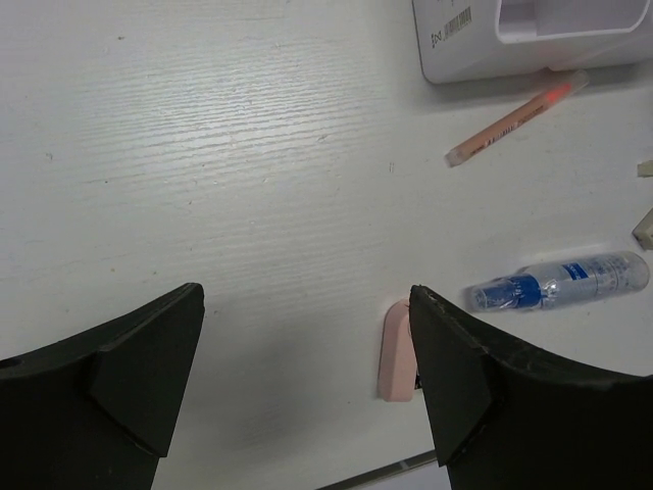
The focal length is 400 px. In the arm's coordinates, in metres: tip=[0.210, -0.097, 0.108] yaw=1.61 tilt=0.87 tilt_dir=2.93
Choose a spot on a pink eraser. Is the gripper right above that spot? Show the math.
Pink eraser: pixel (398, 372)
Where the gripper would land: (266, 267)
Offset right in the picture ≈ 0.080 m
Offset up in the picture ≈ -0.065 m
Picture right, in the arm's axes = (cos(yaw), sin(yaw)) = (cos(1.61), sin(1.61)) = (-0.039, 0.999)
Picture up, in the arm's axes = (-sin(yaw), cos(yaw)) = (-0.999, -0.039)
Move = offset right · picture right + offset up · picture up = 0.080 · (-0.039, 0.999) + (-0.065) · (-0.999, -0.039) = (0.062, 0.082) m
Goal = tip + move = (0.210, -0.097) + (0.062, 0.082) = (0.272, -0.015) m
Distance to move = √(0.062² + 0.082²) = 0.103 m
Lined up (within 0.02 m)? 0.103 ≥ 0.02, so no
